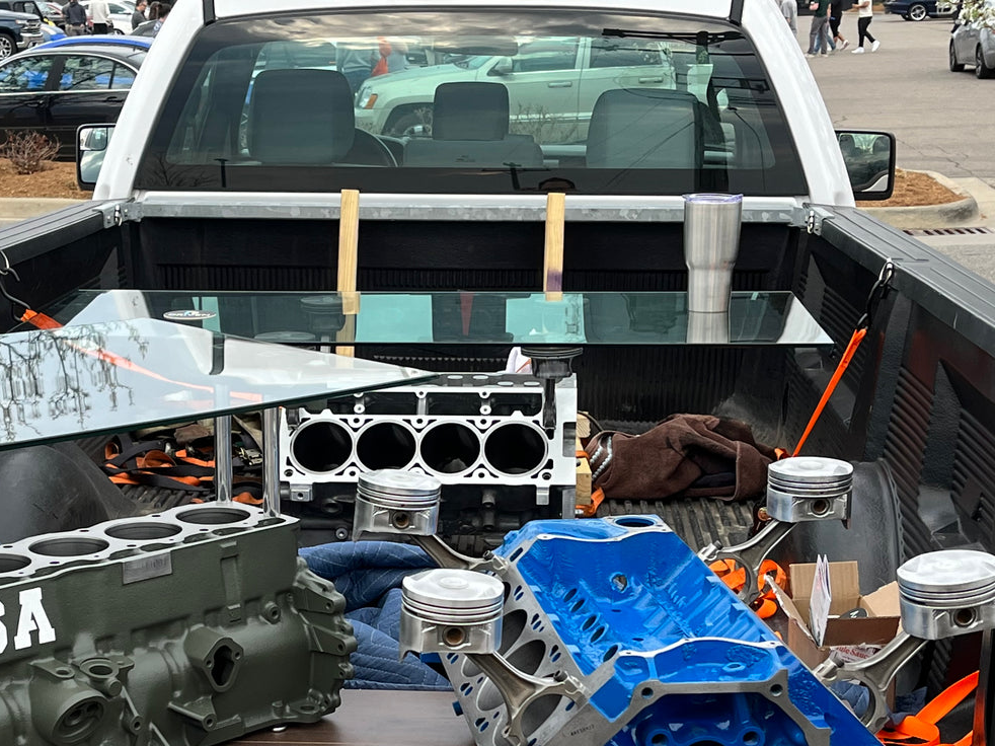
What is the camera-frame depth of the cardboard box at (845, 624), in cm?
319.5
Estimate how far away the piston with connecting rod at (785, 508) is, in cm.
313.5
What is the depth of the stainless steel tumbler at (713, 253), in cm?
466.0
